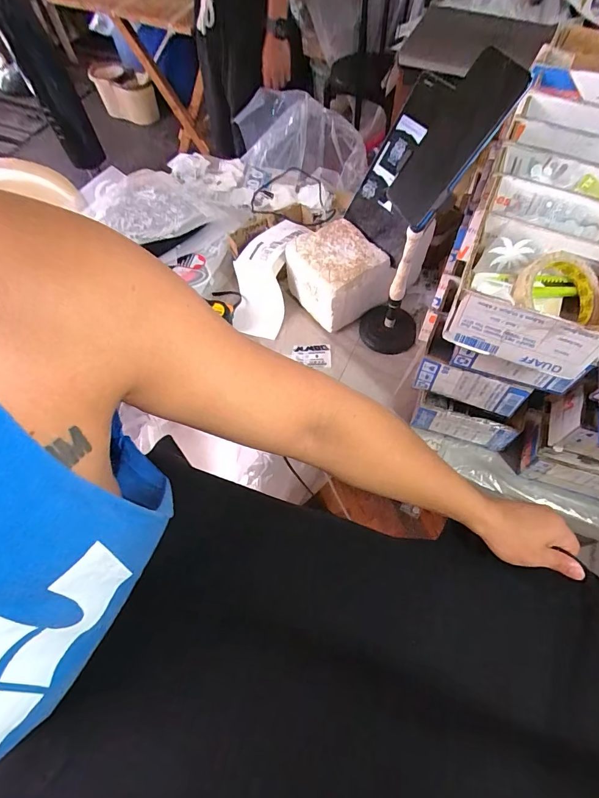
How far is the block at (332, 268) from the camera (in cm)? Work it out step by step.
Edges: (305, 232), (361, 317)
Physical span: about 19.2 cm
Span in pixels = sqrt((361 - 305)^2 + (317 - 232)^2) = 102 px
Focal length: about 390 px
Distance = focal length * physical span / span in pixels = 390 * 19.2 / 102 = 73.4 cm
